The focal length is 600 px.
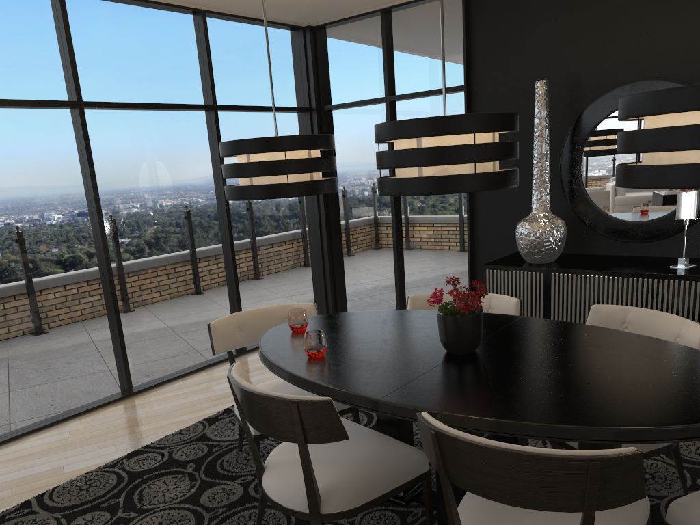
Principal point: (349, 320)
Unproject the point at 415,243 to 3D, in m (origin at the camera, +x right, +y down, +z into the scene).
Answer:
(0.58, -0.68, 5.33)

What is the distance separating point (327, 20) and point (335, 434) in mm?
4408

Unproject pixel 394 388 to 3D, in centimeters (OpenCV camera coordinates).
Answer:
(16, 24, 212)

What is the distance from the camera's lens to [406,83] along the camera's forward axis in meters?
5.00

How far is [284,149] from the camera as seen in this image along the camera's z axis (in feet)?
8.50

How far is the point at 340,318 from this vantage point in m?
3.13

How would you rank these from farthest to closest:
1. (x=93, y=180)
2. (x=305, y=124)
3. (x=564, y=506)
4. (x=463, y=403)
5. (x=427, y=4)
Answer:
1. (x=305, y=124)
2. (x=427, y=4)
3. (x=93, y=180)
4. (x=463, y=403)
5. (x=564, y=506)

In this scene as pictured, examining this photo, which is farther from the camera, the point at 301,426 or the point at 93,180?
the point at 93,180

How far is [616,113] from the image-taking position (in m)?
4.08

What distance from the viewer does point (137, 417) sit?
404 cm

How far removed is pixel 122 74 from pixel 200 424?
2460 mm

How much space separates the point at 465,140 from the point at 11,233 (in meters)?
2.97

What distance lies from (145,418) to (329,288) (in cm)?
243

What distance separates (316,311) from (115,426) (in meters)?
1.61

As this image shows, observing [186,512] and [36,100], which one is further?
[36,100]

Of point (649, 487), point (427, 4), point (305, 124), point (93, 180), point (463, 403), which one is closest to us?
point (463, 403)

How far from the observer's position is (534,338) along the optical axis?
8.43 feet

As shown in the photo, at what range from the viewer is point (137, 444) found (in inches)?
143

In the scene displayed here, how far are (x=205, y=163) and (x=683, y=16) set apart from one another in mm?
3429

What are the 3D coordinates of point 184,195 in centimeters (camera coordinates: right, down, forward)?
(-128, -96, 465)

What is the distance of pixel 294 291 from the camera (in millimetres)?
5704

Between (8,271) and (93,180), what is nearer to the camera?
(8,271)

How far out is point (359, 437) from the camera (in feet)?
8.18
